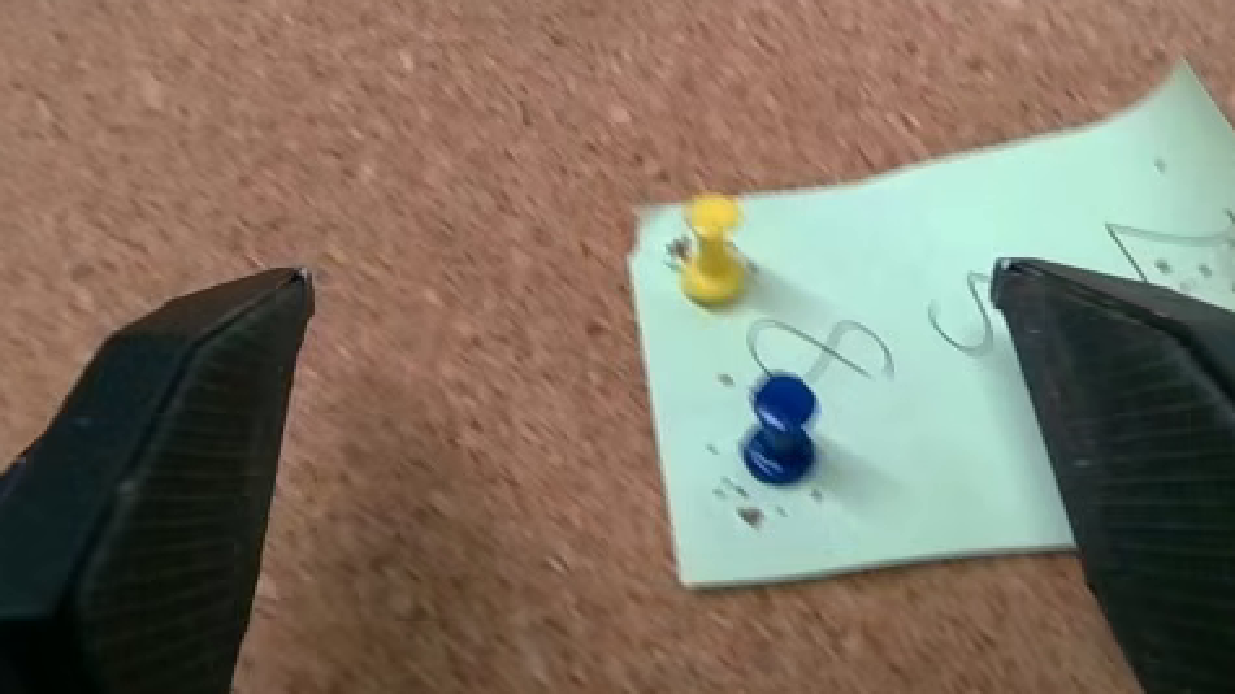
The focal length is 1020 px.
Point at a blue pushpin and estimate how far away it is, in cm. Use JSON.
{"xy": [781, 427], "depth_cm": 10.8}
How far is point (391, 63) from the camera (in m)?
0.160
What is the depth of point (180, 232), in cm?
14.2
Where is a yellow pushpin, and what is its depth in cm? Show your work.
Position in the image: (713, 250)
Edges: (712, 193), (712, 308)
Span in the image = 308 - 193 = 115 px
True span ≈ 1.5 cm
Depth = focal length × true span / span in the image = 1020 × 1.5 / 115 = 13.3 cm
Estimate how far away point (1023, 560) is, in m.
0.102
